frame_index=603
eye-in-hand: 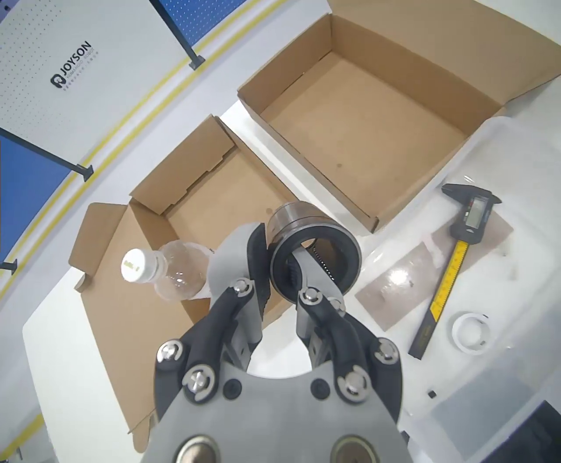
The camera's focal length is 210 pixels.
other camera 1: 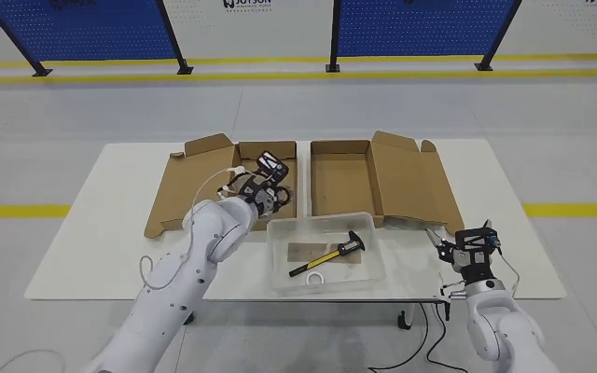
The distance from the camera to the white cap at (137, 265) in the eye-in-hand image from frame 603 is 0.178 m.
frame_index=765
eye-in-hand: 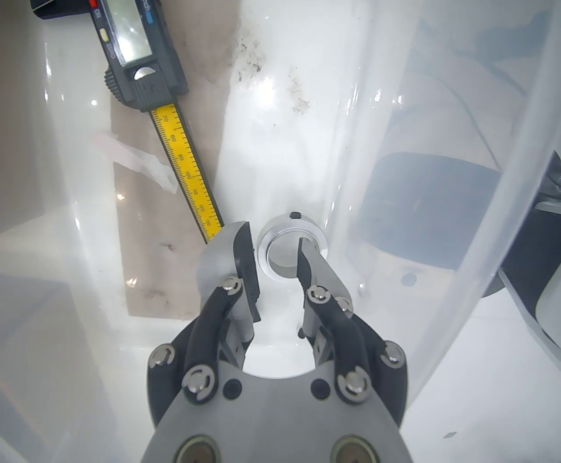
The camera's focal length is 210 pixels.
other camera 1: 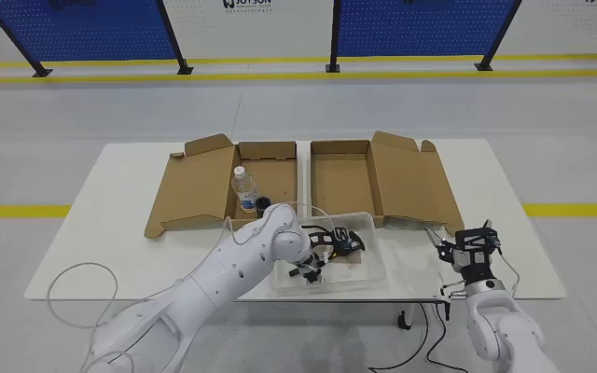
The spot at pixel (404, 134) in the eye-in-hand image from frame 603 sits 0.314 m from the camera.
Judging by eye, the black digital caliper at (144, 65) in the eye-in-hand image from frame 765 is 0.089 m from the camera.
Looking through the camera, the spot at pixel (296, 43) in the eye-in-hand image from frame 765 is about 0.106 m away.
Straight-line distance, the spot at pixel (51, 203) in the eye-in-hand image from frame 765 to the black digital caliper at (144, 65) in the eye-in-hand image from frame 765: 0.103 m.
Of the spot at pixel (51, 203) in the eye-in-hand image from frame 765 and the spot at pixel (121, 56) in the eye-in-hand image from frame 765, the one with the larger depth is the spot at pixel (51, 203) in the eye-in-hand image from frame 765.
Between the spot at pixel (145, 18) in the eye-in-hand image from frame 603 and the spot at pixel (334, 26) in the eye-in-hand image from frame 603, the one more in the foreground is the spot at pixel (334, 26) in the eye-in-hand image from frame 603.
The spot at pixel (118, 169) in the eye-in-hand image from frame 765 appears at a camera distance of 0.121 m.
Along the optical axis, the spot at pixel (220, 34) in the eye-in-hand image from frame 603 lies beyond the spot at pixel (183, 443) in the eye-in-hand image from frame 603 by 1.734 m.
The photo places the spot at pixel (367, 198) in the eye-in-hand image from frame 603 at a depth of 0.311 m.
